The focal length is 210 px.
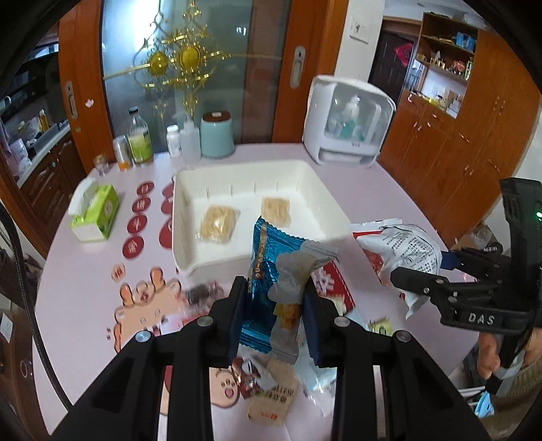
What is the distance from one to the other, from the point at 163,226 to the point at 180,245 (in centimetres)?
12.5

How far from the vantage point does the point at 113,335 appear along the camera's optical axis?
0.257 metres

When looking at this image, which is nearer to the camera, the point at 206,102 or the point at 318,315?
the point at 318,315

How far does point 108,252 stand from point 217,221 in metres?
0.269

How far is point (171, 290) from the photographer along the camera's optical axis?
33.9 cm

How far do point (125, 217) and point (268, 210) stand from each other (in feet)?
1.176

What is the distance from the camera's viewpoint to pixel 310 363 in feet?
0.860

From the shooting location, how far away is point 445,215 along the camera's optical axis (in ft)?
4.594

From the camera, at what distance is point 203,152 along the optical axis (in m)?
0.611

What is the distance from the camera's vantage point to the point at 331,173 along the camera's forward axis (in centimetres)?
64.4

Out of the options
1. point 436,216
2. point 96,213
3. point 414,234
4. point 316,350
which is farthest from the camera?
point 436,216

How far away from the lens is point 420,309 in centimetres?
35.4

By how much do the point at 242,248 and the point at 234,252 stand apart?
20mm

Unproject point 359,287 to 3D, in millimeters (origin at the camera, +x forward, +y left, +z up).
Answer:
(385, -183, -117)

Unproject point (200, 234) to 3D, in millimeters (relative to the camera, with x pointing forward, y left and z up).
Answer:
(400, 137, -10)

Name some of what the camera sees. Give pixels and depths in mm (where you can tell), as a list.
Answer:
- smooth white plastic bin (217, 258)
- glossy blue foil snack packet (271, 267): 105 mm

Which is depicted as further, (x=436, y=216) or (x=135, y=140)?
(x=436, y=216)

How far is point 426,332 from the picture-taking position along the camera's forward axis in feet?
1.044
